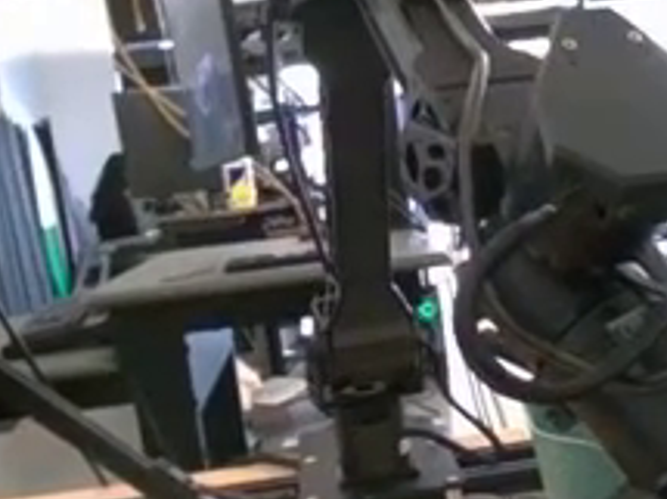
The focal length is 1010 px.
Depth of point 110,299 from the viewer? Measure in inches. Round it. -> approximately 48 inches
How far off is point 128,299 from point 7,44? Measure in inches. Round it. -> approximately 185 inches
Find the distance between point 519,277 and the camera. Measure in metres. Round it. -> approximately 0.36 metres
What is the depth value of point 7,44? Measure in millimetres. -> approximately 5560 millimetres
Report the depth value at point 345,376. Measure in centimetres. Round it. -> approximately 74 centimetres
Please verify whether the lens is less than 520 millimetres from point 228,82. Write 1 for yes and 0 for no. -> 0
